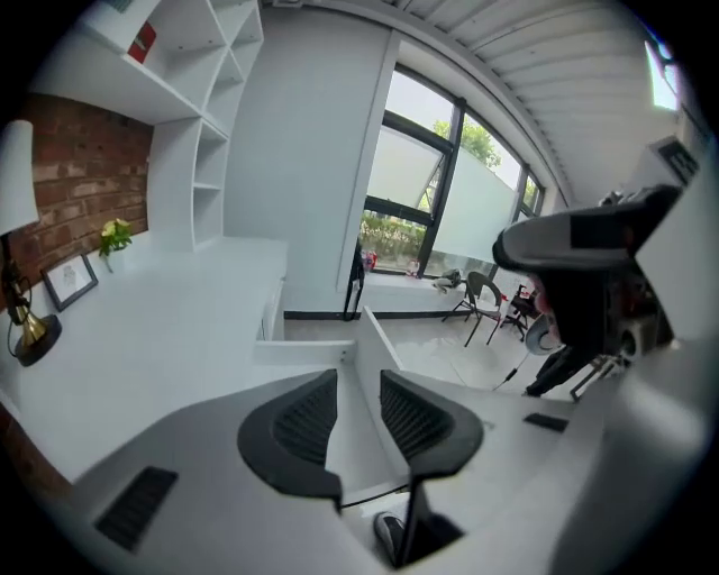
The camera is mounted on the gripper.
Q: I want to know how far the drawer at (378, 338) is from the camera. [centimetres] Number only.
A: 35.4
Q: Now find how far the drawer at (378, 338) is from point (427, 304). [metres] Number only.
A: 1.771
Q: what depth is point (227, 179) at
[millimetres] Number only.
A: 822
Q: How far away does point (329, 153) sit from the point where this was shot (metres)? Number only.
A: 0.965
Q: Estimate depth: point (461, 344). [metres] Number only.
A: 1.701
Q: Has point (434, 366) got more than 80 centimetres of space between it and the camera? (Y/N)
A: Y.
